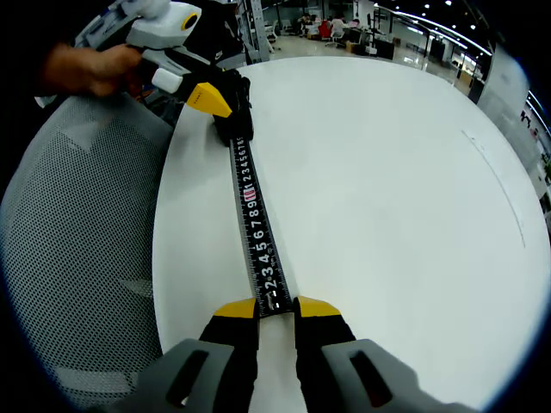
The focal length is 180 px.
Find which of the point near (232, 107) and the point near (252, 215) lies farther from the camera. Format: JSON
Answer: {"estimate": "point near (232, 107)"}
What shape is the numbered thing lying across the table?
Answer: It is a long, narrow, straight strip.
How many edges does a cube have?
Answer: Twelve edges
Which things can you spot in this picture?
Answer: There is a white table, a black measuring tape with white numbers, gripper fingers with yellow tips, a hand holding another device, a grey mesh chair and an office in the background.
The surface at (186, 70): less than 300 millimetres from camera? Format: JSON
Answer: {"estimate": true}
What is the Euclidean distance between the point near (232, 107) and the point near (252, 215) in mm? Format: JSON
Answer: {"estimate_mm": 127}
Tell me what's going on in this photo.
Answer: A gripper with yellow-tipped fingers holds the end of a black measuring tape stretched across a white table, while another hand-held device is at the far end in an office.
